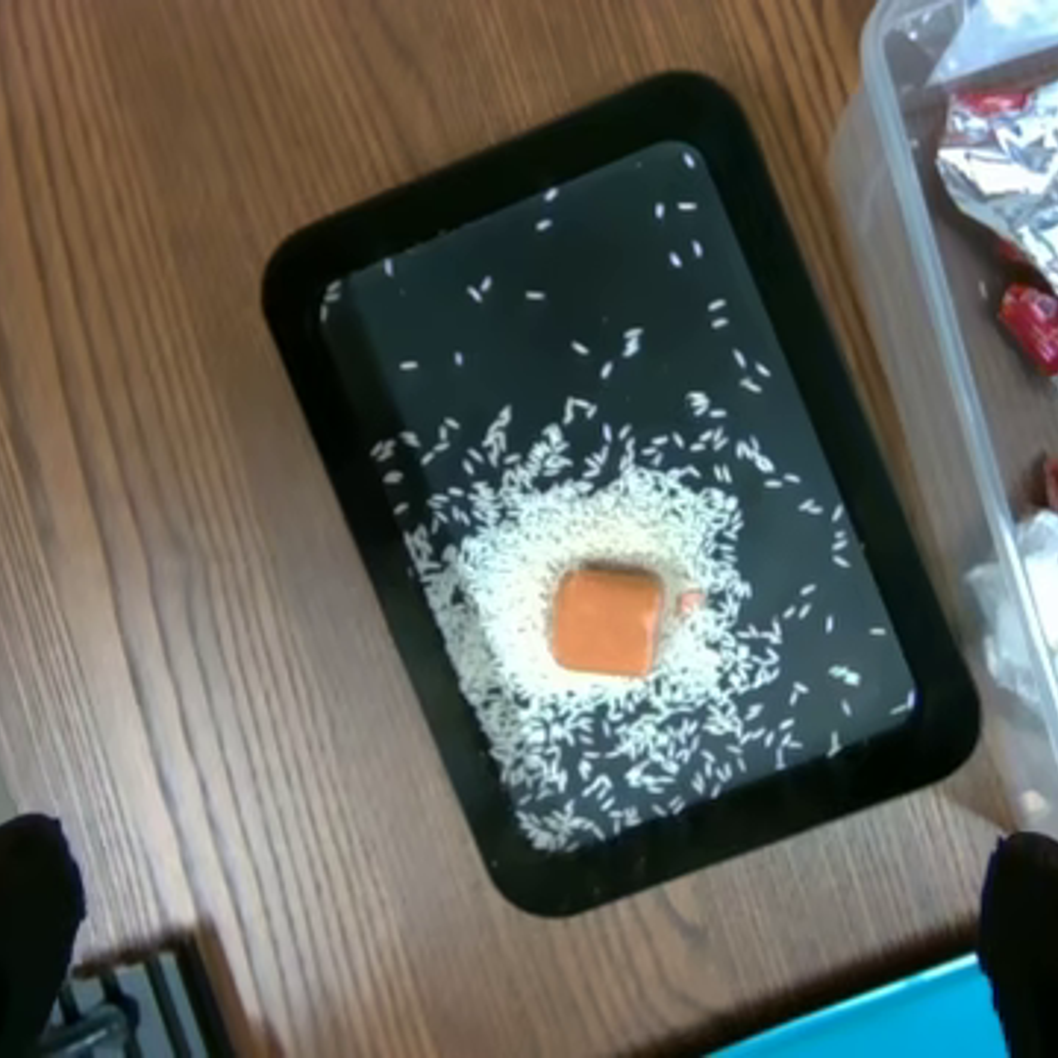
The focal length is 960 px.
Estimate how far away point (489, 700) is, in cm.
38.5
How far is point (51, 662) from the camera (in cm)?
40.2
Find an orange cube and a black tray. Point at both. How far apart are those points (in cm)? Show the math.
Orange cube: pixel (609, 601), depth: about 35.5 cm
Black tray: pixel (668, 121), depth: about 36.9 cm
Offset across the image: about 18.6 cm
Depth offset = 36.9 - 35.5 = 1.4 cm
Distance = sqrt(offset across the image^2 + depth offset^2) = sqrt(18.6^2 + 1.4^2) = 18.7 cm
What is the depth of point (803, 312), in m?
0.365
